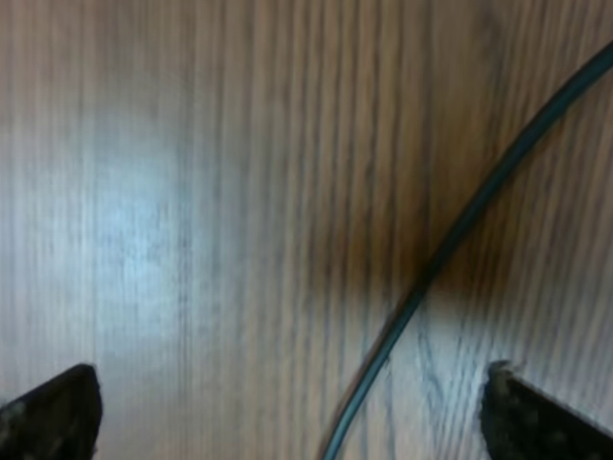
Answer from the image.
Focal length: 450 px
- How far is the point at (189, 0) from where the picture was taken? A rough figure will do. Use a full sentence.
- In this image, the depth of the point at (189, 0) is roughly 13 cm.
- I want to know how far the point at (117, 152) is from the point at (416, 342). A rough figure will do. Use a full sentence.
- In the real scene, the point at (117, 152) and the point at (416, 342) are separated by 11 cm, point to point.
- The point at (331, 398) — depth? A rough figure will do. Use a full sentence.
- From the viewpoint of this photo, the point at (331, 398) is 15 cm away.
